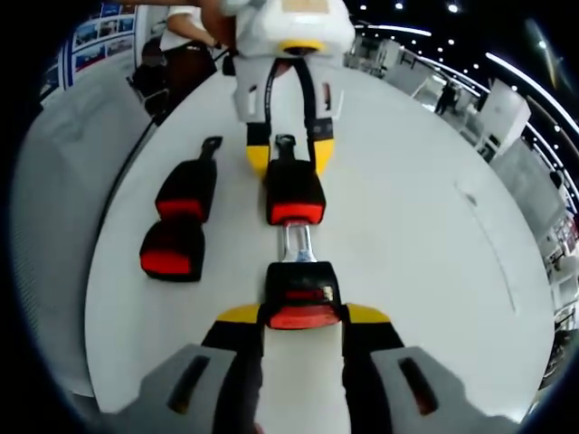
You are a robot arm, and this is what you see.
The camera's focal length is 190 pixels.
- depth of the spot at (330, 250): 16.5 centimeters
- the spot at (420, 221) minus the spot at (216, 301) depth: 7.8 centimeters
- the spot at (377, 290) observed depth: 14.6 centimeters
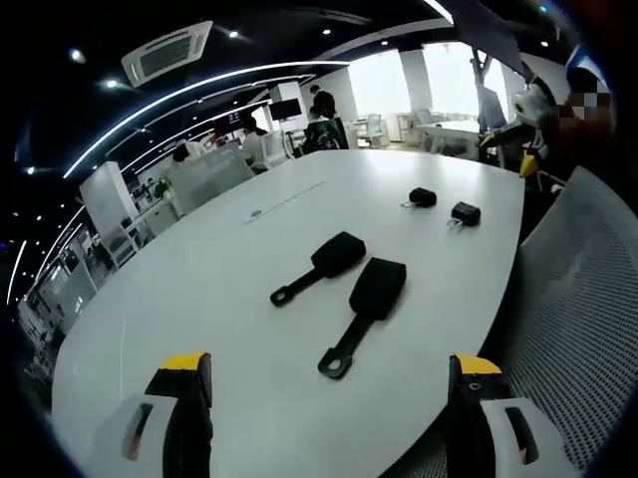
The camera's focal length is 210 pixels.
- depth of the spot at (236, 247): 44.5 centimeters
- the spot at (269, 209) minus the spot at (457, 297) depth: 34.7 centimeters
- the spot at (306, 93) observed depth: 464.9 centimeters
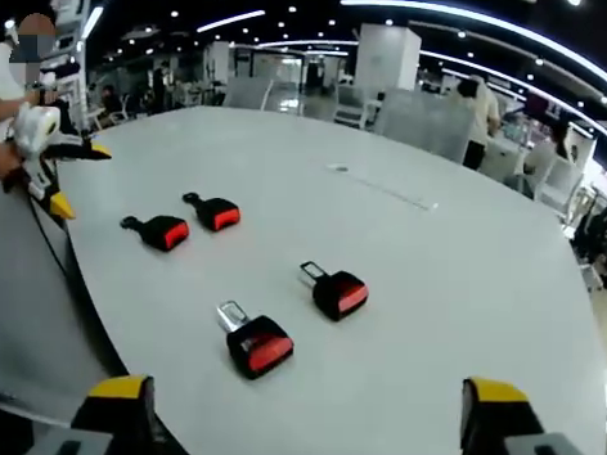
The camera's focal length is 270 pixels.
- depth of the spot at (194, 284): 30.1 centimeters
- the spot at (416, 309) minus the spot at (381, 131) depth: -90.9 centimeters
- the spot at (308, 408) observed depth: 19.0 centimeters
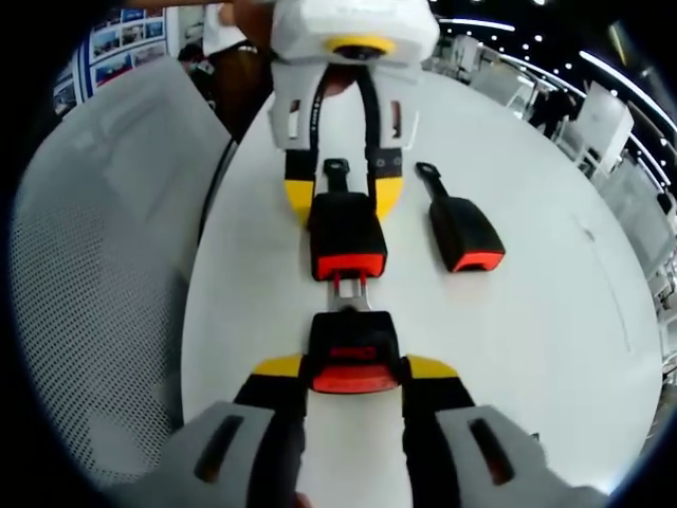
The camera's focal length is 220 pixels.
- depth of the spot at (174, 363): 12.3 centimeters
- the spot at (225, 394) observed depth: 10.7 centimeters
